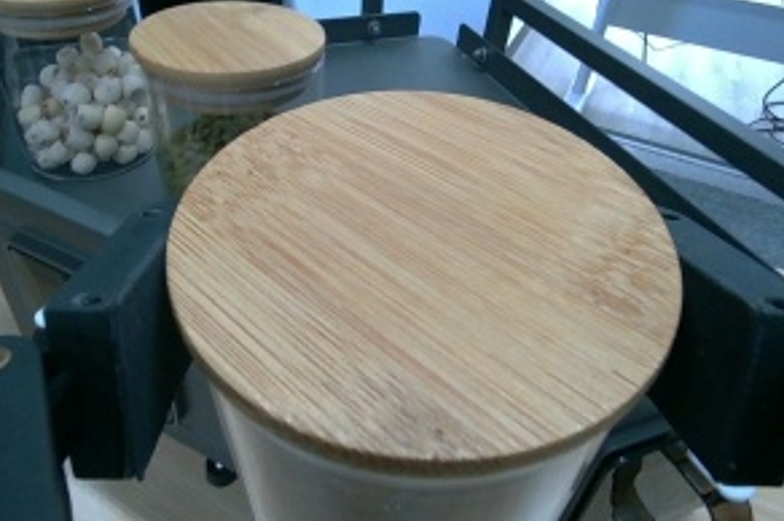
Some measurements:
1. Measure the width of the bamboo lid at column 425, row 272 from the image. Answer in cm.
Somewhere near 5.3 centimeters.
2. Camera-to-jar at column 49, row 1 range in cm?
I'd say 22.0 centimeters.
3. the depth at the bamboo lid at column 425, row 272 in cm?
It's 6.1 centimeters away.
